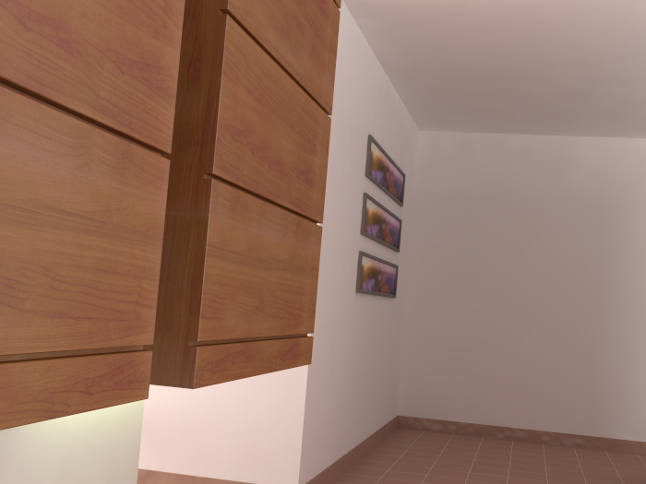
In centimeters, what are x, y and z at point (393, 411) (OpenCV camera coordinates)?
(57, 137, 653)

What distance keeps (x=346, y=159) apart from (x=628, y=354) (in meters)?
3.28

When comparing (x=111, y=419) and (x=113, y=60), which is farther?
(x=111, y=419)

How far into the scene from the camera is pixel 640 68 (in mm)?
4734

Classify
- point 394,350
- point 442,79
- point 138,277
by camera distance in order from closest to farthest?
point 138,277 < point 442,79 < point 394,350

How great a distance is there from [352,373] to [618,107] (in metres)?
2.64

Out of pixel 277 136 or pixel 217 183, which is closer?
pixel 217 183

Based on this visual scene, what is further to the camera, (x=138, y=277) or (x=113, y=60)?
(x=138, y=277)

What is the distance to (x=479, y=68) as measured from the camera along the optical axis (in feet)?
16.5

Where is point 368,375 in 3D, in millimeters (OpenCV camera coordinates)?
(304, 888, 5399)

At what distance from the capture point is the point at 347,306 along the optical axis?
464cm

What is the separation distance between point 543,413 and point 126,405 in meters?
4.96

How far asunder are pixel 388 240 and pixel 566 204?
1.75 meters

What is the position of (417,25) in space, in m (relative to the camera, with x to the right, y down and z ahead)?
(0.50, -1.15, 4.37)

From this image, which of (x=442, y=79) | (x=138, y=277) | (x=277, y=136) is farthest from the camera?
(x=442, y=79)

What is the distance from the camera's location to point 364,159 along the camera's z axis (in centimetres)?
486

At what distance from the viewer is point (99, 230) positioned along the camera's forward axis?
1254 millimetres

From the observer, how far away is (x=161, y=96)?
1.43 metres

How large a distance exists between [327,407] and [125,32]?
327 centimetres

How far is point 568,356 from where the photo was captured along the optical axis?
21.2 ft

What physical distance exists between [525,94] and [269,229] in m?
3.91

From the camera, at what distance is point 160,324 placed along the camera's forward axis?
65.7 inches

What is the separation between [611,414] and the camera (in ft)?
20.8
